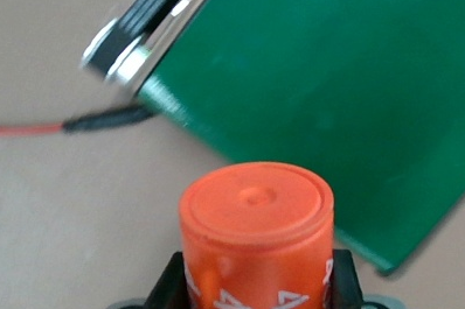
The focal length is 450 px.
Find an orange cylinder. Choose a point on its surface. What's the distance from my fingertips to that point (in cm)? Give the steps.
Where the fingertips would meet: pixel (262, 275), depth: about 16.4 cm
Orange cylinder: pixel (255, 267), depth: about 11.6 cm
Forward = object depth - fingertip depth = 11.6 - 16.4 = -4.8 cm
Right of the fingertips: about 0.1 cm
Down from the fingertips: about -2.0 cm
Distance = sqrt(forward^2 + right^2 + down^2) = sqrt((-4.8)^2 + 0.1^2 + (-2.0)^2) = 5.2 cm
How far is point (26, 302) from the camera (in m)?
0.284
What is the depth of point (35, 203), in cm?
27.4
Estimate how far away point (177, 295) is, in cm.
13.3
